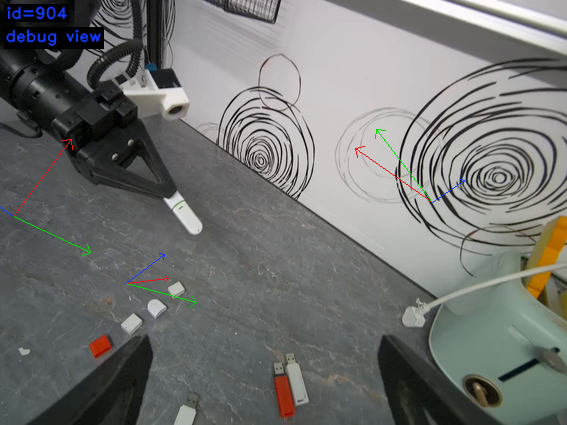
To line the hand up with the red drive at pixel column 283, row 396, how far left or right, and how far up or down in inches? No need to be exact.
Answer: Right: 1 inch, down: 9 inches
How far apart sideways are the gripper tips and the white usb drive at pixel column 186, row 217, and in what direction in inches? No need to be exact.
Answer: Left: 4 inches
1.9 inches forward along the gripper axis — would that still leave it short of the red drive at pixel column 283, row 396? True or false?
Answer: True
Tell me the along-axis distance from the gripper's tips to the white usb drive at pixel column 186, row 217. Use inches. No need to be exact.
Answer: 7 inches
